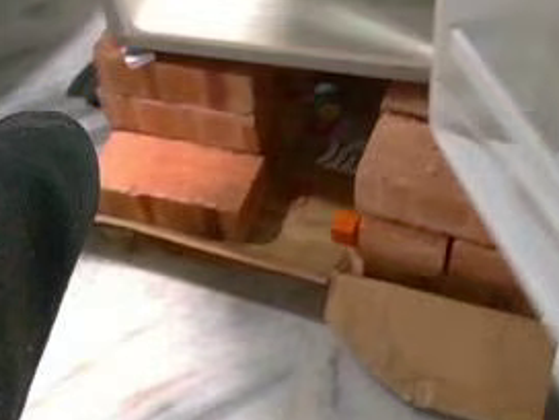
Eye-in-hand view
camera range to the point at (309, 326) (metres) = 0.960
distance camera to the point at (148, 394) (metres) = 0.927
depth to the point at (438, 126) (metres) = 0.738
